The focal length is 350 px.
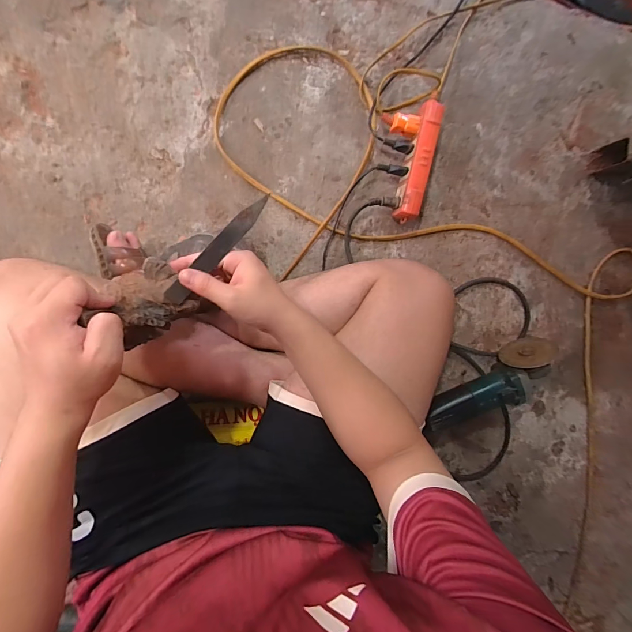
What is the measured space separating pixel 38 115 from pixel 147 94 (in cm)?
18.5

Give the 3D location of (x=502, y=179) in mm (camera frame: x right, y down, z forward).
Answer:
(340, -250, 632)

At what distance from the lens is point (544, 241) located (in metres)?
0.66

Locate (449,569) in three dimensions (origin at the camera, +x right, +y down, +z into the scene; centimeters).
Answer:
(10.6, 20.1, 27.5)

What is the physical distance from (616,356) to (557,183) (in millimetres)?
343

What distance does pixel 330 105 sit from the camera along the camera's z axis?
614mm

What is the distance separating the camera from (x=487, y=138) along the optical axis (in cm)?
61.7

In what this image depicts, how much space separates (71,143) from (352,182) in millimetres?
493

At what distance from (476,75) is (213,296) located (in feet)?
2.03

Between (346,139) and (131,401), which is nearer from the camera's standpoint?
(131,401)

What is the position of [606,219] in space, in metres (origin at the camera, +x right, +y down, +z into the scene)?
(0.529, -0.175, 0.632)

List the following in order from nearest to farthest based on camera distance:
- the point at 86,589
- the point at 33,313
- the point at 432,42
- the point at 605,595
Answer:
1. the point at 33,313
2. the point at 86,589
3. the point at 432,42
4. the point at 605,595

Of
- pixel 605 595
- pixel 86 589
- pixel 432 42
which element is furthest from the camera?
pixel 605 595

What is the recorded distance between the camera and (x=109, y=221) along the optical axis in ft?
2.04

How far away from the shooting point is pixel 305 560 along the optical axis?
1.164 ft

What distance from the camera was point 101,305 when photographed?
1.010 feet

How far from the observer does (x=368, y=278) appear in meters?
0.50

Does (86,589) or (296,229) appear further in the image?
(296,229)

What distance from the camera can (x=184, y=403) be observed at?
51.6 cm

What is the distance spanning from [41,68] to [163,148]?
22.7 cm

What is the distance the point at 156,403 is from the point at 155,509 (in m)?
0.13

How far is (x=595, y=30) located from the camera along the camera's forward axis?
60.2cm
